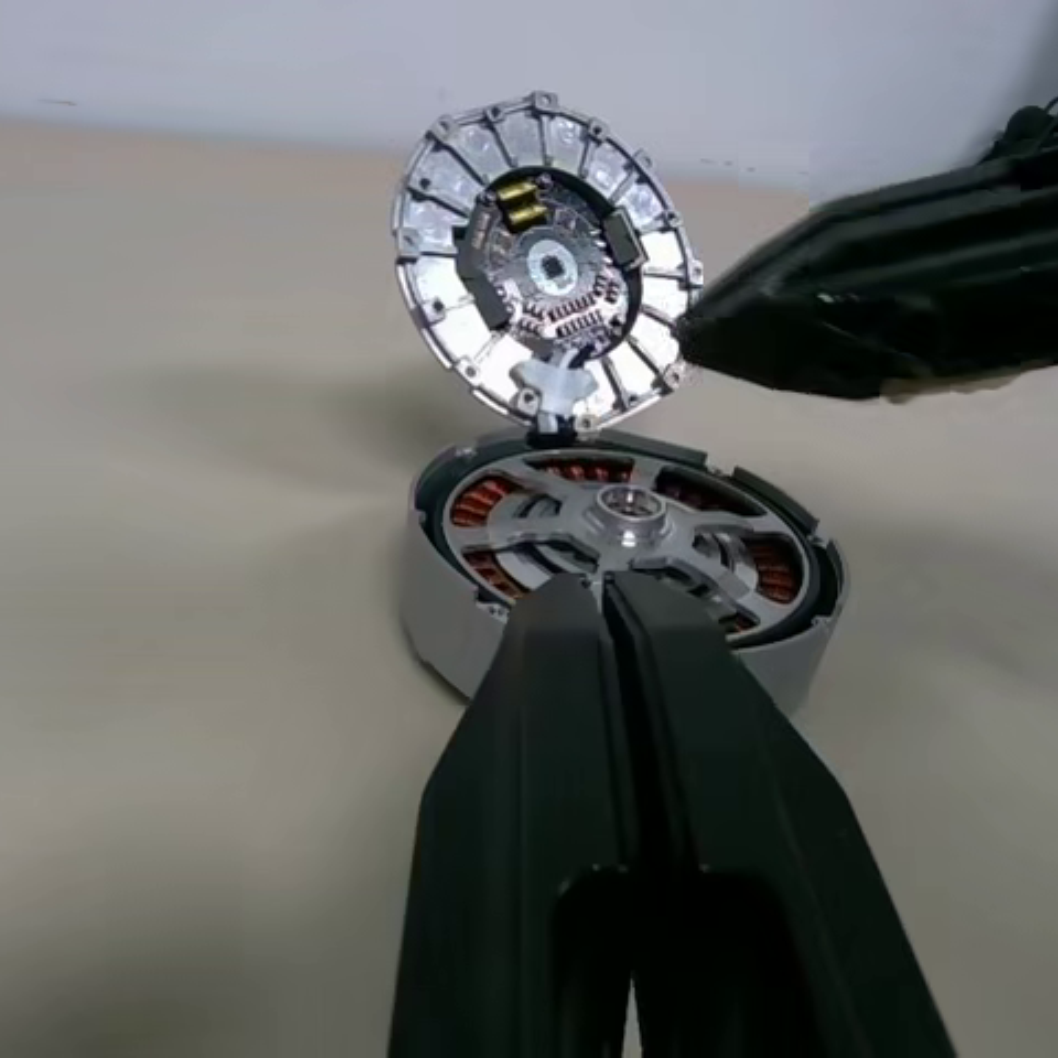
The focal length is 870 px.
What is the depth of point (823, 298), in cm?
12.8
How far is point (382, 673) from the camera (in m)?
0.187
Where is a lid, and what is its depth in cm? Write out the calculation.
Pixel: (549, 270)
Opposite edges: (478, 110), (612, 422)
Size in the image = √((612 − 478)² + (422 − 110)²) = 340 px
True size ≈ 8.6 cm
Distance = focal length × true size ÷ size in the image = 870 × 8.6 ÷ 340 = 22.0 cm
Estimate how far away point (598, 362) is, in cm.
22.7
